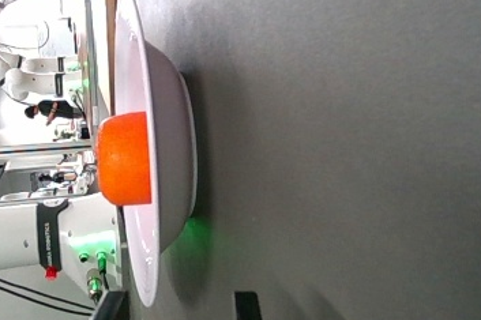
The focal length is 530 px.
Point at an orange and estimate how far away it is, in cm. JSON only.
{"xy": [124, 158], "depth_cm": 34.4}
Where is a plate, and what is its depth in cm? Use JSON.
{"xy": [157, 168], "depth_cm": 27.4}
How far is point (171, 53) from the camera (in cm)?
39.1
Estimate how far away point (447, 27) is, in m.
0.11
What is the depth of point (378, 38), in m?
0.13
